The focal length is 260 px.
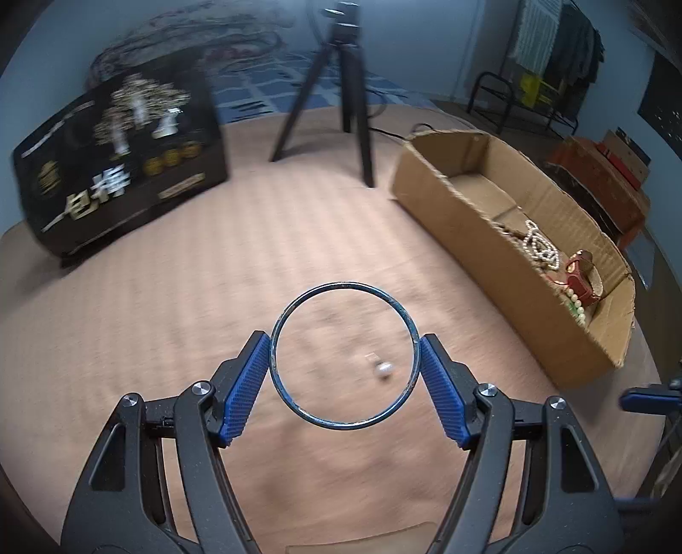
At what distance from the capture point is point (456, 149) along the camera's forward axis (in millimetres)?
259

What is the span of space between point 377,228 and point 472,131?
178 mm

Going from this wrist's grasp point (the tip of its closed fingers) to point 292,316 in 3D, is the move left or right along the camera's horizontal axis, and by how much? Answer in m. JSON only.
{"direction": "left", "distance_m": 0.033}

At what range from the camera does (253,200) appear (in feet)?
0.79

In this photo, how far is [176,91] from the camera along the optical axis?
166 millimetres

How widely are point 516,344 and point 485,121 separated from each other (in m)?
1.93

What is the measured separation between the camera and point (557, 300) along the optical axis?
12.4cm

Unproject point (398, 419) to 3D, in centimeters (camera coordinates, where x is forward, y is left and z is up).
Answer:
(13.7, -3.4, -9.1)

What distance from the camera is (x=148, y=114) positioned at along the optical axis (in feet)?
0.53

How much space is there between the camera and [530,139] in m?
1.46

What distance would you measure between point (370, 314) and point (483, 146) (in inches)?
10.51

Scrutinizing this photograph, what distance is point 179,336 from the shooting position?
15.4 centimetres

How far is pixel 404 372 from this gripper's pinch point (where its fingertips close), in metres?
0.06

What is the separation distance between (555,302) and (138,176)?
349mm

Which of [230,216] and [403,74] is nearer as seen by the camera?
[230,216]

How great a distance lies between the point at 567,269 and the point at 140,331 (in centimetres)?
40.5

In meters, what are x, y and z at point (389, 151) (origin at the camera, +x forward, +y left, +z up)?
(0.318, -0.063, 0.155)

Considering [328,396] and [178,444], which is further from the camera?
[328,396]

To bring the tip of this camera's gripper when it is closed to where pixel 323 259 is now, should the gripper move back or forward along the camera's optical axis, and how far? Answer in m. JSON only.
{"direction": "forward", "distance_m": 0.073}

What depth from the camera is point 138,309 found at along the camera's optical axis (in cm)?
16.0

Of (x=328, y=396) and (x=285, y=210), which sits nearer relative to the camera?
(x=328, y=396)

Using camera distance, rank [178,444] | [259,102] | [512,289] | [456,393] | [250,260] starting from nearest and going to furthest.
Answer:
[178,444]
[456,393]
[512,289]
[250,260]
[259,102]

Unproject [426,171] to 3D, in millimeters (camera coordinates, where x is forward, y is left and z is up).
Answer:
(188, -67, 76)

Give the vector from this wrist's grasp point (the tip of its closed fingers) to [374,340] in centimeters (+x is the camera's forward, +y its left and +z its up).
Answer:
(3.7, -2.2, -1.2)

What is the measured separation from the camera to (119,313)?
0.15m

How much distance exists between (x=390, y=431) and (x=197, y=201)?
0.863ft

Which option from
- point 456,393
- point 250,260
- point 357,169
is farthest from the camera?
point 357,169
